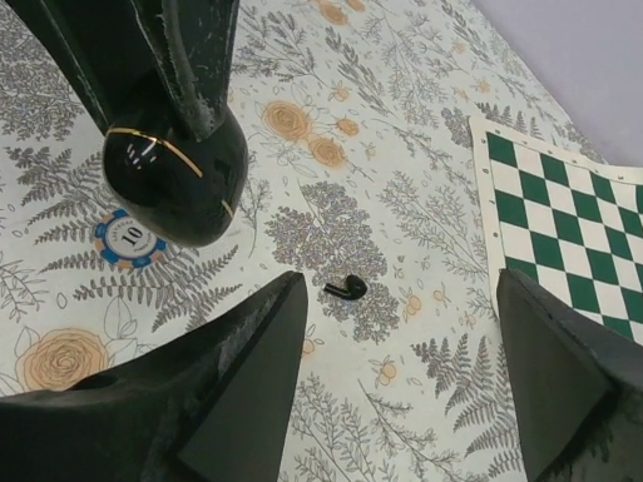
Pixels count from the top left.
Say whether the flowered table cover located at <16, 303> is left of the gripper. yes
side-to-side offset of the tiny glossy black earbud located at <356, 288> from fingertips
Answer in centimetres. Maybe 3.3 cm to the left.
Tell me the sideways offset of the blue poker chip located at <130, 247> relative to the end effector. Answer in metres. Best guess: 0.164 m to the left.
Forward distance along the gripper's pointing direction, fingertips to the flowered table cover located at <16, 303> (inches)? About 2.5 in along the axis.
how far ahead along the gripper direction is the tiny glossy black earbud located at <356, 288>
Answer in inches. Approx. 5.0 in.
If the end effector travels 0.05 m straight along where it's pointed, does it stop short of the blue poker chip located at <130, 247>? yes
